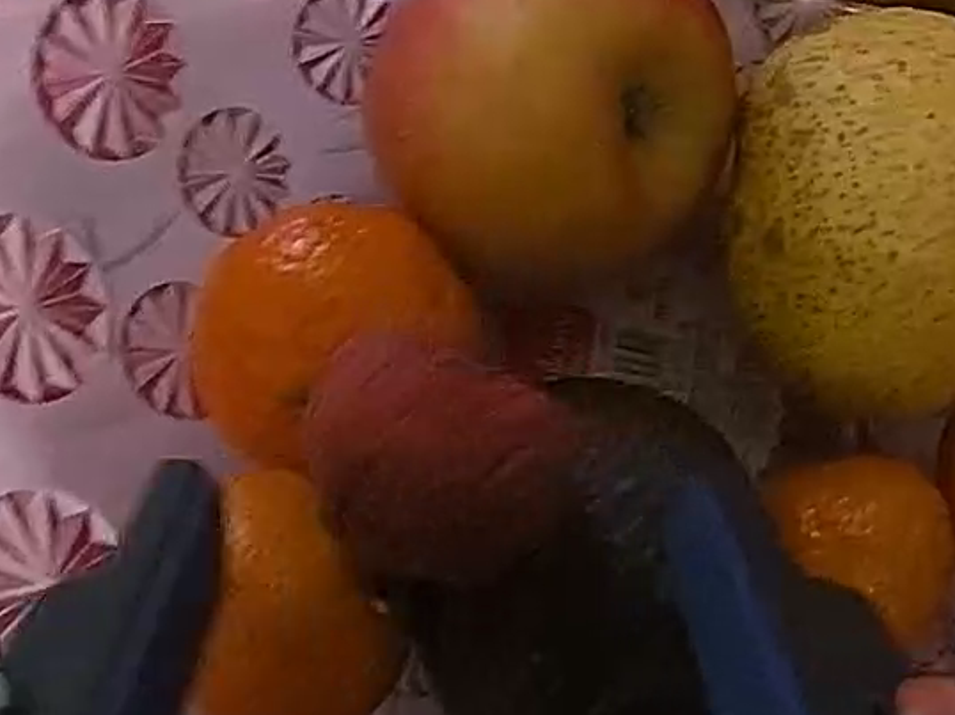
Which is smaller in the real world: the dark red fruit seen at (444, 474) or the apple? the dark red fruit
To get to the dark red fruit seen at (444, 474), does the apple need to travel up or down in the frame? down
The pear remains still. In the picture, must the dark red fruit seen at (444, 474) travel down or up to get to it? up
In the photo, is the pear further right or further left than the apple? right
